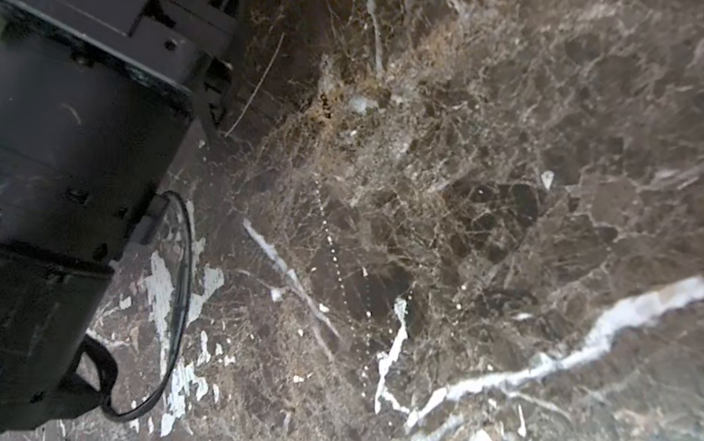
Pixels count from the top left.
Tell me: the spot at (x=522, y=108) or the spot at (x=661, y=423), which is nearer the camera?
spot at (x=661, y=423)
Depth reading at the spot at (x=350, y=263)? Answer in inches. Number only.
9.1
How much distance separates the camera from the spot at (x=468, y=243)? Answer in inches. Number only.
7.2
